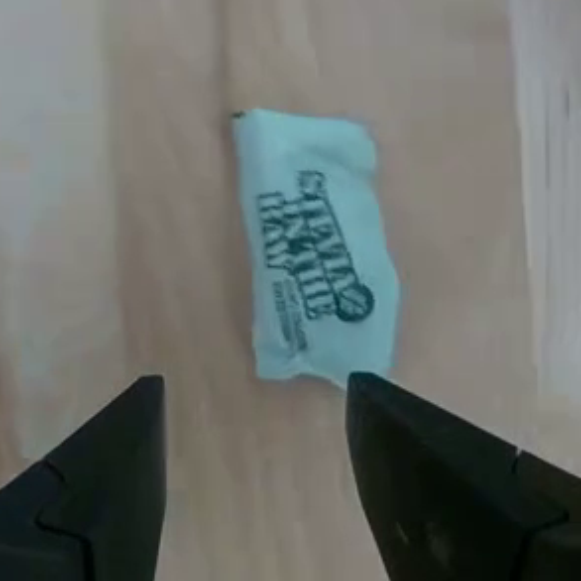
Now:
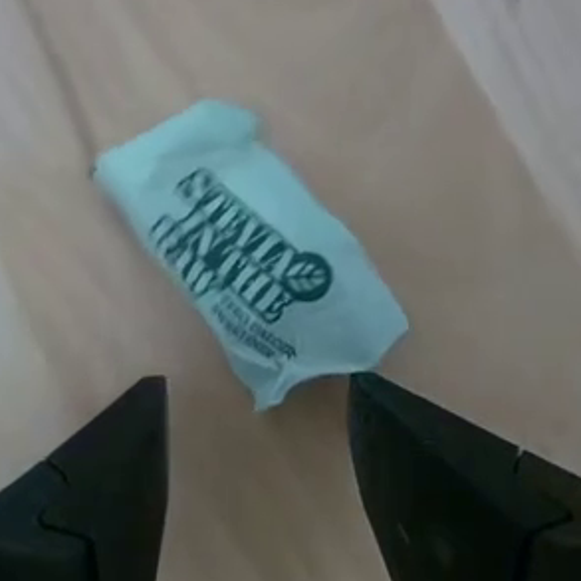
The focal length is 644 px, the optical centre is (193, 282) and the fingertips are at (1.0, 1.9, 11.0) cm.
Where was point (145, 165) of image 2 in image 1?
[286, 143]
